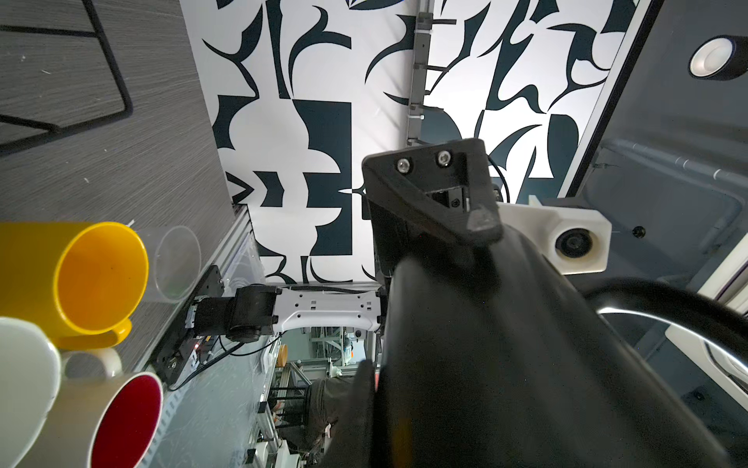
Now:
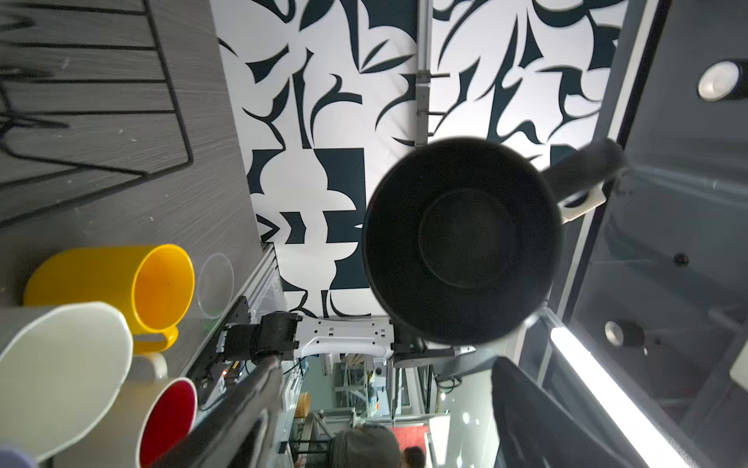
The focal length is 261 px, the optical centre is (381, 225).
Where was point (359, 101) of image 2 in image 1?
[347, 44]
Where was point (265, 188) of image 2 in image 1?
[235, 142]
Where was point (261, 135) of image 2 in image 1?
[229, 77]
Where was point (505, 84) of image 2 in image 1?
[513, 40]
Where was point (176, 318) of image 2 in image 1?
[127, 310]
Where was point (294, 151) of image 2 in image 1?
[270, 100]
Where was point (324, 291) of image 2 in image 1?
[304, 257]
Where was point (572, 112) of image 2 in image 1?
[578, 79]
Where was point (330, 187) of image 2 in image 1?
[311, 146]
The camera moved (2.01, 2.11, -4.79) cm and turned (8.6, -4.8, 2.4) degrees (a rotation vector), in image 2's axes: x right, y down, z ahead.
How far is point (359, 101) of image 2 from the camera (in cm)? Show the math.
Match in image 1: (347, 44)
Lens distortion: small, but non-square pixels can throw off triangulation
Depth ≈ 68.2 cm
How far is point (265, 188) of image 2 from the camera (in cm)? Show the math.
Match in image 1: (235, 142)
Lens distortion: small
Without the rotation = (235, 142) rotated by (-8.6, 4.8, -2.4) degrees = (264, 191)
Disparity in y = 191 − 188 = 3 px, too small to triangulate
Depth ≈ 73.7 cm
